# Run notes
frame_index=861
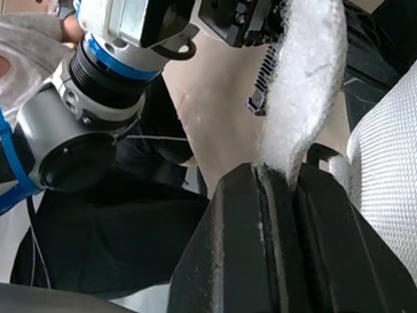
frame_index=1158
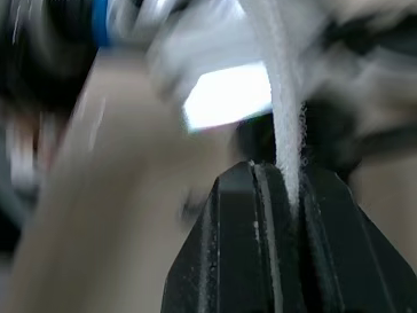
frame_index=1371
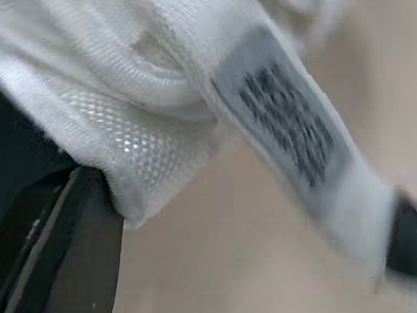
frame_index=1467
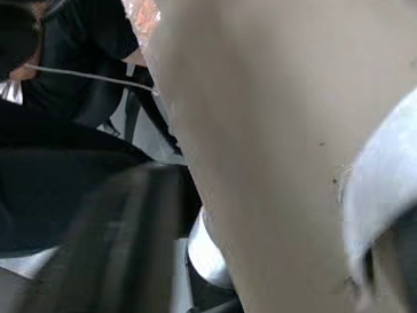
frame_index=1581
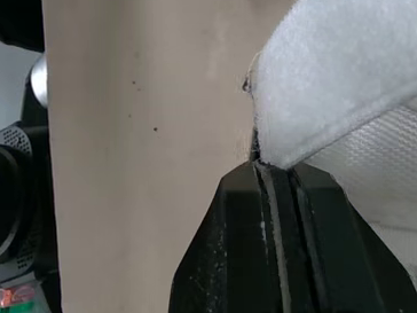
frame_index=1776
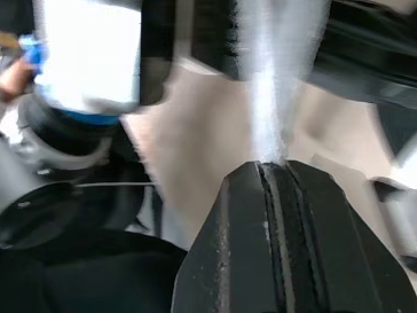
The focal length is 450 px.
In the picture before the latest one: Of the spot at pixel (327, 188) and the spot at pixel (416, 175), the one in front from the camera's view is the spot at pixel (327, 188).
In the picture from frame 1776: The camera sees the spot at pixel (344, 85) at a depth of 14.5 centimeters.
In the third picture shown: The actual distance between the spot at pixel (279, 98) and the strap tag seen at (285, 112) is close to 0.3 centimeters.
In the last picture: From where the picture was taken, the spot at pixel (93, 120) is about 28.3 centimeters away.
